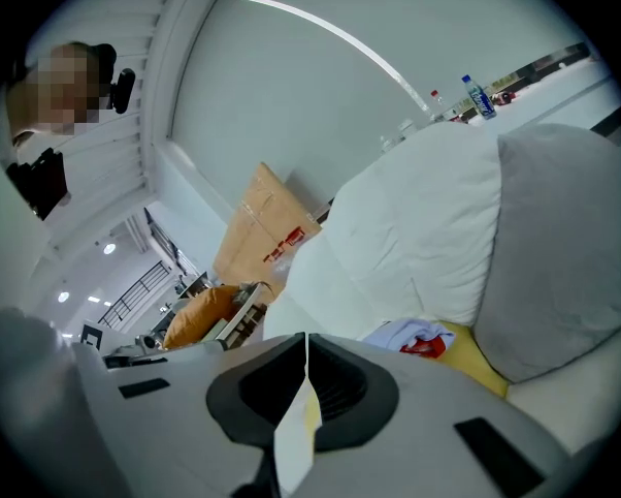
Operator: what is distance of point 219,170 to the camera
Report lengths in inches.
Robot: Close to 59.1 inches.
Operator: Where along the depth axis is point 446,248, counting from the camera? Report lengths in inches.
Robot: I'd say 8.5 inches.
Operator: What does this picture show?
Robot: A wide-angle view past a gripper shows white and grey cushions, a large piece of cardboard, a bottle on a ledge and a person with a blurred face in a bright room.
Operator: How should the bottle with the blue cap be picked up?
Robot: Grip it gently around the middle and keep it upright.
Operator: Estimate how far from the lens the cloth at 419,339 is. Report lengths in inches.
Robot: Maybe 8.9 inches.
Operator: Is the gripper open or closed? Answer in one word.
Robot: Closed
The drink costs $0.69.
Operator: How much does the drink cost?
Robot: The drink costs $0.69.
